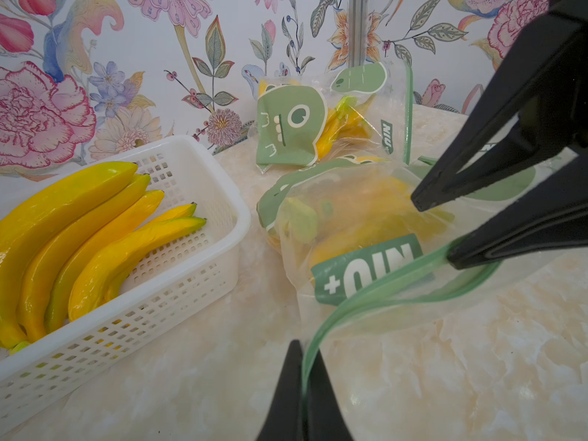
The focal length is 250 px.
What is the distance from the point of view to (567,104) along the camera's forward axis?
0.292ft

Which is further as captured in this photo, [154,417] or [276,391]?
[154,417]

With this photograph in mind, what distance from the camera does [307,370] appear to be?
7.8 centimetres

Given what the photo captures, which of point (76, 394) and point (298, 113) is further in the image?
point (298, 113)

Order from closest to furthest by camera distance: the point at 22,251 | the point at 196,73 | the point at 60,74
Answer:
the point at 22,251 < the point at 60,74 < the point at 196,73

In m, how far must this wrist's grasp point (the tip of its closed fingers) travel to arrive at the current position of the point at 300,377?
0.022

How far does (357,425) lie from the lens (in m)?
0.205

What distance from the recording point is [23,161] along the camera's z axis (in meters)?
0.395

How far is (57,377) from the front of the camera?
0.728 ft

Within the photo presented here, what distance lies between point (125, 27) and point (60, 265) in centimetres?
35.8

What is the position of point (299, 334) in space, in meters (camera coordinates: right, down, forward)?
(0.007, 0.111, 0.261)

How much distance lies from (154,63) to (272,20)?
0.893 ft

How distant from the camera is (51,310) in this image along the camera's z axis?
26.9 centimetres

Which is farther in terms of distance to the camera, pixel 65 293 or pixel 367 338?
pixel 65 293

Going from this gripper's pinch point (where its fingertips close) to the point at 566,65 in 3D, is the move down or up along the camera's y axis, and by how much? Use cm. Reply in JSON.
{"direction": "up", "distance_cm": 9.8}

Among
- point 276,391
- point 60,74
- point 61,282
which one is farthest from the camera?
point 60,74

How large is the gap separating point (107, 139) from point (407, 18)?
0.721m

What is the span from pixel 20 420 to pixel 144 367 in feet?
0.327

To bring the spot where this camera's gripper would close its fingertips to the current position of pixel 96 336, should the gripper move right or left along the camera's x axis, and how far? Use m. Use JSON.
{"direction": "left", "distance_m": 0.167}

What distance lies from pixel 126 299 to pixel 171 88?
0.422 meters

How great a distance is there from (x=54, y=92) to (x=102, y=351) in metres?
0.377

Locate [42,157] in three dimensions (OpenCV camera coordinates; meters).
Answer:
(-0.397, -0.094, 0.407)

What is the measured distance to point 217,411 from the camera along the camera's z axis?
226 mm

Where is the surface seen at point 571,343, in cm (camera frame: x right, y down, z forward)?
(25.6, 10.6, 21.9)

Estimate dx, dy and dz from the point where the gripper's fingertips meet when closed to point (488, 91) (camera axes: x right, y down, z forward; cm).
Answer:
(7.2, -9.6, -0.4)

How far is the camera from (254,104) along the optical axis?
1.982ft

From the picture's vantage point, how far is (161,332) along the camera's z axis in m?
0.271
